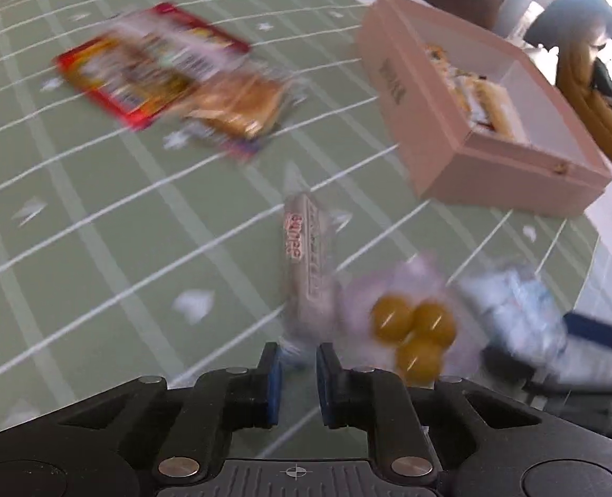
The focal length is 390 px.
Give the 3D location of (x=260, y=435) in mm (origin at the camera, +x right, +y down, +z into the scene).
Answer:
(-20, 82, 159)

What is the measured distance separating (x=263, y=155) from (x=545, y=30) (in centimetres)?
204.5

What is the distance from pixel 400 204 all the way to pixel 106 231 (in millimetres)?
181

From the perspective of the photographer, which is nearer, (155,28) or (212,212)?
(212,212)

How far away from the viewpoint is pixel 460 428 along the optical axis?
73 mm

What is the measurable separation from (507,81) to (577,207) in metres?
0.19

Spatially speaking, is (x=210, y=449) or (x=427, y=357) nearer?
(x=210, y=449)

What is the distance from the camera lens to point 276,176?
0.778 ft

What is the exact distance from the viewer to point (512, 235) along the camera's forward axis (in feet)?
0.93

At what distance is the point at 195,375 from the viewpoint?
0.16 metres

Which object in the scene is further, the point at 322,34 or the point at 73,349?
the point at 322,34

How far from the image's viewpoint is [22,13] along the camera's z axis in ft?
0.84

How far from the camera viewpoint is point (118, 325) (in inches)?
6.46

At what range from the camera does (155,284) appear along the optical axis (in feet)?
0.59

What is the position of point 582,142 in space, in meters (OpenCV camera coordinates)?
(0.269, -0.104, 0.305)

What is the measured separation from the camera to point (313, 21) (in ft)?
1.18

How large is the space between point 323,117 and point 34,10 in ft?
1.00
